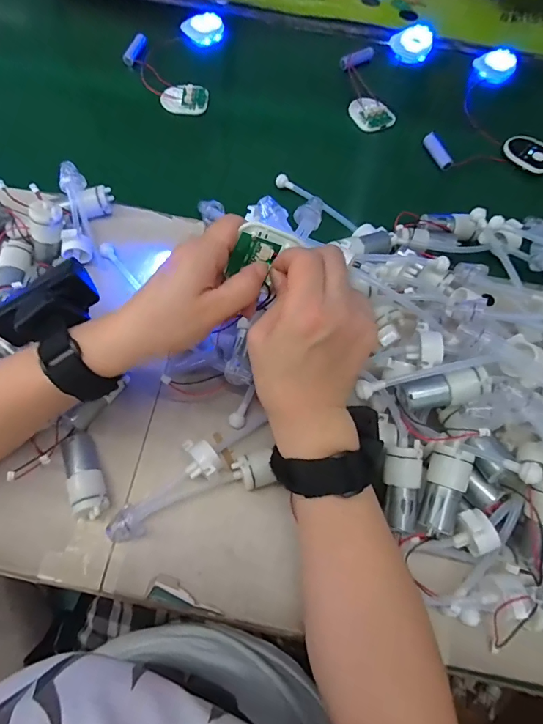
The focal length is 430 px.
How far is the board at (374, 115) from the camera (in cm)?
53.9
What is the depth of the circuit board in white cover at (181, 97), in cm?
53.4
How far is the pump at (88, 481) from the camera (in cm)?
32.8
